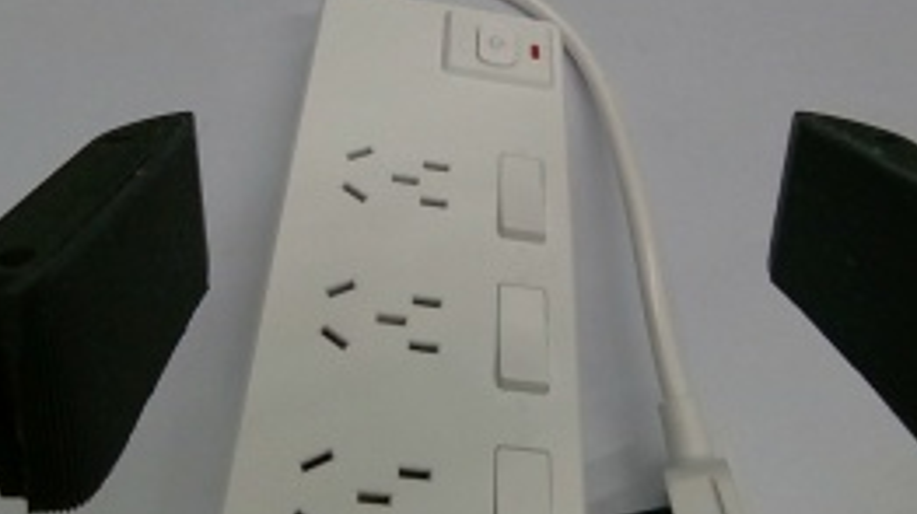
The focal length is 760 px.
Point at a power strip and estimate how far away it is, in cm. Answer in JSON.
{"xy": [407, 449], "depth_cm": 18.5}
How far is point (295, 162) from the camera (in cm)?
22.5
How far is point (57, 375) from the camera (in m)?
0.07
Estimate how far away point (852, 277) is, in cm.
9.1
